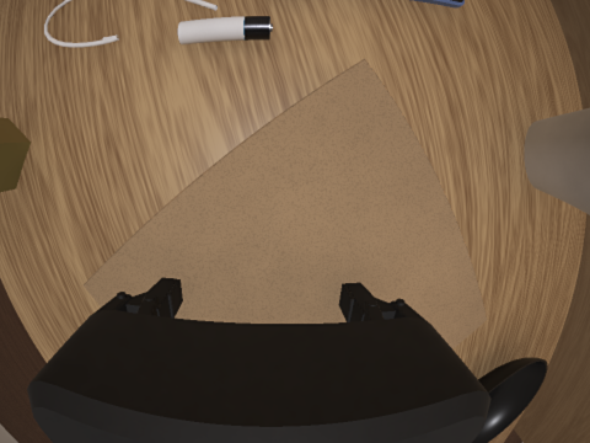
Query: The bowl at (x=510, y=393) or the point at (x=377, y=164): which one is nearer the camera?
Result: the point at (x=377, y=164)
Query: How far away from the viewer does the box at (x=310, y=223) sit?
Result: 13.4 centimeters
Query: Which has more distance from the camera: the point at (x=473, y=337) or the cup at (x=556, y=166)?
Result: the point at (x=473, y=337)
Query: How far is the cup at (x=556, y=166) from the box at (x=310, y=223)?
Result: 18.4 centimeters
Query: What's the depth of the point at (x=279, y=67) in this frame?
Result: 13.2 centimeters
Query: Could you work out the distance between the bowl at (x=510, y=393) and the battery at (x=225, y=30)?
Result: 47.2 centimeters
